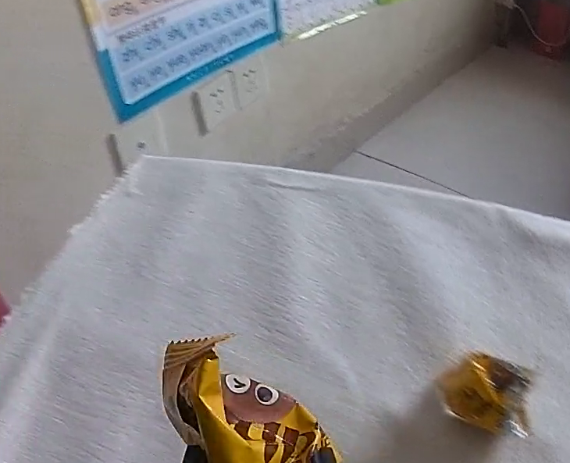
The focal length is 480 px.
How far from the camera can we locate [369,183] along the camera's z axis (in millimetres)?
430

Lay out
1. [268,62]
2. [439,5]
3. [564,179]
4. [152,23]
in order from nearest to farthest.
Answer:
[152,23], [268,62], [564,179], [439,5]

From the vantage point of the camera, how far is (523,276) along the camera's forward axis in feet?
1.110

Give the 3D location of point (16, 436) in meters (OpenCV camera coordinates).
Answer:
(-0.180, 0.129, 0.262)

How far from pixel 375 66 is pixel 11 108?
0.965 m

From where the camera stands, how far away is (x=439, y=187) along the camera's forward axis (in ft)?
3.888

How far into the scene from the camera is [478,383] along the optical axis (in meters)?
0.238

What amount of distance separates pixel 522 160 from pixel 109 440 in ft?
4.377

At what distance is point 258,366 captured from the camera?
296 millimetres

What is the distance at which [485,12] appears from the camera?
178.2 cm

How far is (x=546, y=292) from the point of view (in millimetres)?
326

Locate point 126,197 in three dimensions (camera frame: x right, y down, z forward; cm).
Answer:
(-15.1, -3.7, 44.5)

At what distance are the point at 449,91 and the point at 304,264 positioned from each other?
4.769 ft

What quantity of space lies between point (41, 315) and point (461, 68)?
5.971ft

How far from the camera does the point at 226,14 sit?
2.557 ft

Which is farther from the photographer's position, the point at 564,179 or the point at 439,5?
the point at 439,5

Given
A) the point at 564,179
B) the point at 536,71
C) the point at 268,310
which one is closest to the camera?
the point at 268,310

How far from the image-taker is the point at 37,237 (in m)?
0.641

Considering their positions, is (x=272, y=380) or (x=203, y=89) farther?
(x=203, y=89)

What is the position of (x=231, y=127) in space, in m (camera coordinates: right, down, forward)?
(-0.099, -0.202, 0.905)

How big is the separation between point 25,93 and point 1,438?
18.11 inches

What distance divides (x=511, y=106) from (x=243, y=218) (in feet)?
4.776

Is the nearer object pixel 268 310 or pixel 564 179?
pixel 268 310
